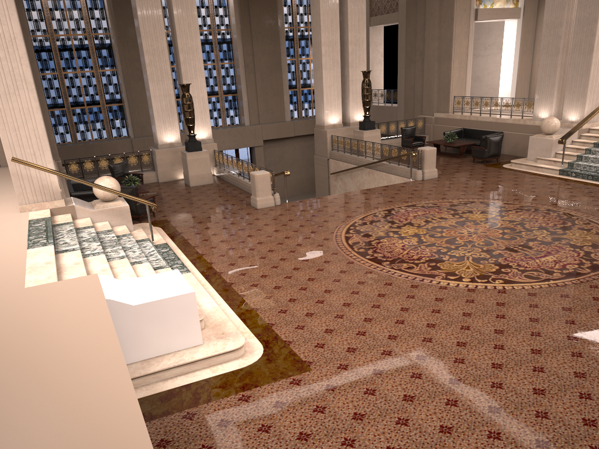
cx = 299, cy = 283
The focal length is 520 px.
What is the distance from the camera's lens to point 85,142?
69.3 feet

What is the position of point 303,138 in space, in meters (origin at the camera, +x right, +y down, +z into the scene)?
(0.22, -7.15, 25.35)

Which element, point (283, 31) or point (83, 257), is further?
point (283, 31)

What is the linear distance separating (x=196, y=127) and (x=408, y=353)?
12.6 meters

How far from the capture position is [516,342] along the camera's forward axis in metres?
5.85

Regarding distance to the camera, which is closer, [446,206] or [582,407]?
[582,407]

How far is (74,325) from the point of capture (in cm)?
473

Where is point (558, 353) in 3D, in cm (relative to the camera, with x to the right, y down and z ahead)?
(280, 76, 558)

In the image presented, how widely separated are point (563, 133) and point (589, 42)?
233 centimetres

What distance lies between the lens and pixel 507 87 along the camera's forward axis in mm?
21211

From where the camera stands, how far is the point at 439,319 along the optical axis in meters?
6.48

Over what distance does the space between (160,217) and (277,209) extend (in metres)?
2.73

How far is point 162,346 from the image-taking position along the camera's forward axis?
575 cm

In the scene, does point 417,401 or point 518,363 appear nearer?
point 417,401

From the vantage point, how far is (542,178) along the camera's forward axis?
13300mm

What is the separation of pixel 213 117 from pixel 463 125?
1120cm

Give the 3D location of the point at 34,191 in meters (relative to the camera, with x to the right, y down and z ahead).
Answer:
(-4.65, -1.62, 9.03)

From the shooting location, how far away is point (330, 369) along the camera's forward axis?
18.3ft

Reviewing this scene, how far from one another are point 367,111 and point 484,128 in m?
4.08

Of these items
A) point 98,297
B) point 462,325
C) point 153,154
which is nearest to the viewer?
point 98,297

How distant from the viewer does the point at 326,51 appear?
17.1 m

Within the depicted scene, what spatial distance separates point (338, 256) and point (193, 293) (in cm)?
368

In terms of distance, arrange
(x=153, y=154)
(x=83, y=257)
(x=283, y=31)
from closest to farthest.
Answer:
(x=83, y=257) → (x=153, y=154) → (x=283, y=31)
